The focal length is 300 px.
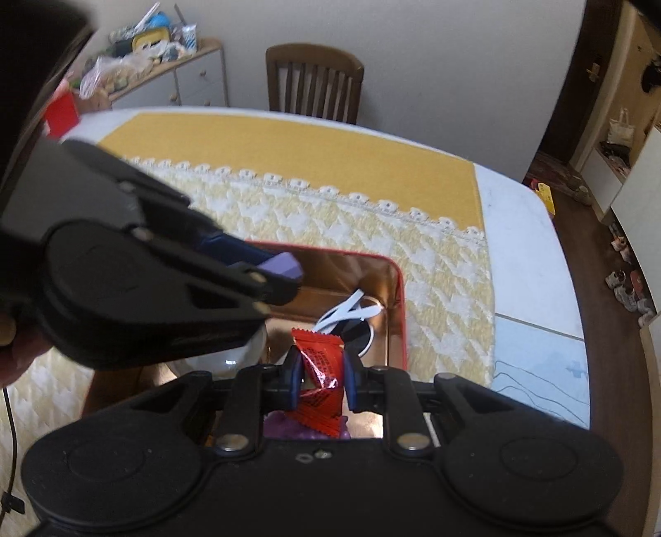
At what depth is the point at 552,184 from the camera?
1800mm

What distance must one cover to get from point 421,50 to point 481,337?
1.004 metres

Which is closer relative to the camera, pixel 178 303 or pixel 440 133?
pixel 178 303

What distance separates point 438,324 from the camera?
248mm

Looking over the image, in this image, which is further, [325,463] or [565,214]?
[565,214]

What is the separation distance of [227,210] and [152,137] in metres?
0.285

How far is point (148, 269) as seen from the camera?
82 millimetres

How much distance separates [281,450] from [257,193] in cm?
32.2

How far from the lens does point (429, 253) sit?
0.969 ft

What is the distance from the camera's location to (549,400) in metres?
0.206

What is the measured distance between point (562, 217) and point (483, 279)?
2.013m

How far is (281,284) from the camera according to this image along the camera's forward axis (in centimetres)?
16.8

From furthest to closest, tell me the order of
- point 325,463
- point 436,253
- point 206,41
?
point 206,41 → point 436,253 → point 325,463

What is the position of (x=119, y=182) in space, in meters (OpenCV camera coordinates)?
(-0.096, -0.047, 0.115)

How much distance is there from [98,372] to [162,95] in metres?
0.963

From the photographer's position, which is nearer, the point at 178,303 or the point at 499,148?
the point at 178,303

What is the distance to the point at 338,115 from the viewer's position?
0.938 metres

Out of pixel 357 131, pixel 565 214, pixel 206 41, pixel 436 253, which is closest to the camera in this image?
pixel 436 253

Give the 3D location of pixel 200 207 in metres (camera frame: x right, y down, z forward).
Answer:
(-0.140, -0.084, 0.323)

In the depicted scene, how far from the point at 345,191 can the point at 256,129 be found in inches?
8.22

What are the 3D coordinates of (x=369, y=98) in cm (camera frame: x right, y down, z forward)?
(16.6, -67.7, 98.7)

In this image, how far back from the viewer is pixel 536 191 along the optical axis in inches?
46.15

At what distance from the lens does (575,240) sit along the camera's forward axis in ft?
4.832
